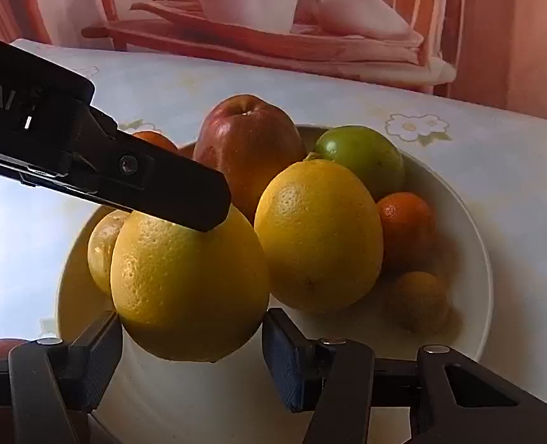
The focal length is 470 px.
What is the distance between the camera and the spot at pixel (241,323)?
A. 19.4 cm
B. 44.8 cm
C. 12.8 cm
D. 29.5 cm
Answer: C.
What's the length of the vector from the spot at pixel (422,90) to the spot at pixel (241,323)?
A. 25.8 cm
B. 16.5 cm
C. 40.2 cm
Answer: C.
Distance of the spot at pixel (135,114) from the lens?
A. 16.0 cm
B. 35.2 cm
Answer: B.
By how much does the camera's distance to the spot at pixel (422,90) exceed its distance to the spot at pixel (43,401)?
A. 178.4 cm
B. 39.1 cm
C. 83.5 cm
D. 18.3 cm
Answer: B.
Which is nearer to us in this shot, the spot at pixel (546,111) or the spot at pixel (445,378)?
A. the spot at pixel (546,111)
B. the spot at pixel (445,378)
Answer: B.
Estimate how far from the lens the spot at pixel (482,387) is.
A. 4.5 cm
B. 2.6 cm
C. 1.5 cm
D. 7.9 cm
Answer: D.
